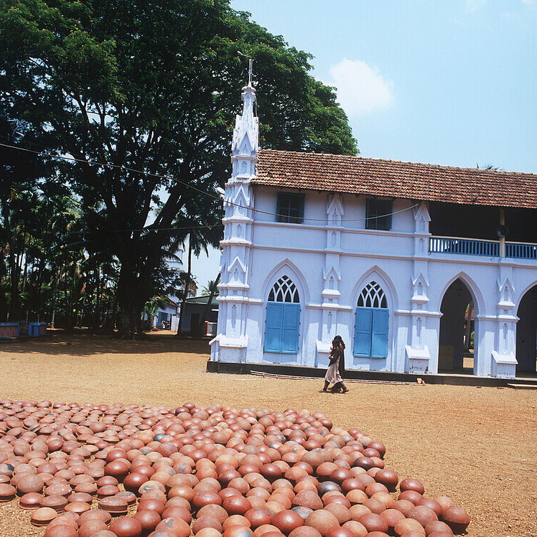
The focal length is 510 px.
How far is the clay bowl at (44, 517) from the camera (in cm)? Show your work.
Edges: (30, 516), (56, 516)
Actual size ≈ 23.8 cm
Apparent size = 56 - 30 = 26 px
Distance = focal length · actual size / apparent size = 510 · 23.8 / 26 = 466.8 cm
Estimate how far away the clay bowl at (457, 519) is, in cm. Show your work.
Edges: (455, 505), (455, 533)
Actual size ≈ 26.8 cm
Apparent size = 533 - 505 = 28 px
Distance = focal length · actual size / apparent size = 510 · 26.8 / 28 = 488.1 cm
